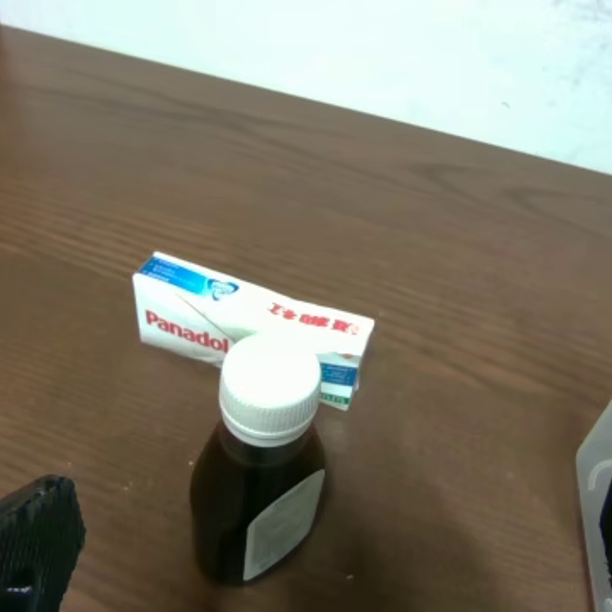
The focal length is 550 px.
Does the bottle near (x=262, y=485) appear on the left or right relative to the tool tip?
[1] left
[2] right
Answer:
1
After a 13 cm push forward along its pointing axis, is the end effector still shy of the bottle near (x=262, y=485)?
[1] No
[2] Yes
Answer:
1
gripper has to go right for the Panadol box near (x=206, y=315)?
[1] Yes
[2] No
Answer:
2
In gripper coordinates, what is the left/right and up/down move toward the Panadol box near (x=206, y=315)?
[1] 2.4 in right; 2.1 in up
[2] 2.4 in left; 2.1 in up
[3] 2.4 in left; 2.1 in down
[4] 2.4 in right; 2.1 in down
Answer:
3
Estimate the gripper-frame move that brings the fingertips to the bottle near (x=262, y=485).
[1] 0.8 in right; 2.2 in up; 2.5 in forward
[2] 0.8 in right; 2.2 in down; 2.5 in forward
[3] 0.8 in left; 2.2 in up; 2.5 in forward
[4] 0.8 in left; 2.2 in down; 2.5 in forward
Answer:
4
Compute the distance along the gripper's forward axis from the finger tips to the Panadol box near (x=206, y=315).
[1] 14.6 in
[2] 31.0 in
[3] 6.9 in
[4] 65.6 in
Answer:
3
